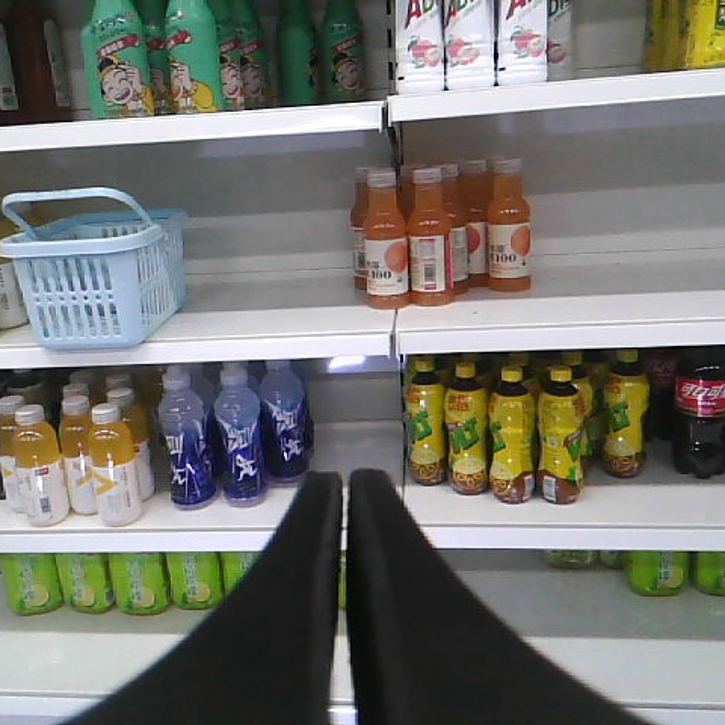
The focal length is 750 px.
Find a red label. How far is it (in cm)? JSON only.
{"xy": [707, 399], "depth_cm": 110.5}
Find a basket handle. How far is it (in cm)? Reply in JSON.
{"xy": [49, 197], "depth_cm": 95.8}
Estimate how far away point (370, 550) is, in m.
0.092
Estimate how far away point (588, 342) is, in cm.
96.1
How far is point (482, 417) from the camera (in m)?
1.118
